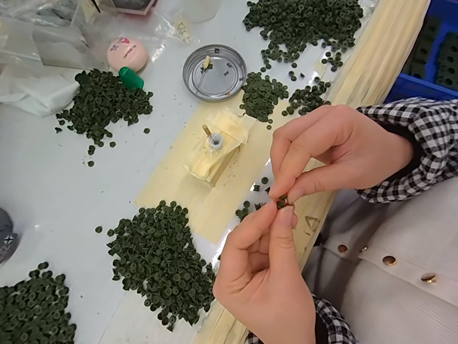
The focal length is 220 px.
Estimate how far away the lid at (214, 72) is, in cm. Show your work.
Endpoints: (182, 72), (247, 72)
True size: about 8.4 cm
Size in pixels = 247 - 182 = 65 px
Depth = focal length * true size / size in pixels = 220 * 8.4 / 65 = 28.4 cm
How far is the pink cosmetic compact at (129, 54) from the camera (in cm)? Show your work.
Endpoints: (106, 54), (147, 54)
True size: about 5.3 cm
Size in pixels = 147 - 106 = 41 px
Depth = focal length * true size / size in pixels = 220 * 5.3 / 41 = 28.4 cm
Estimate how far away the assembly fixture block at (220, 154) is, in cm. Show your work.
Endpoints: (248, 115), (205, 184)
True size: about 9.2 cm
Size in pixels = sqrt((248 - 205)^2 + (184 - 115)^2) = 81 px
Depth = focal length * true size / size in pixels = 220 * 9.2 / 81 = 25.0 cm
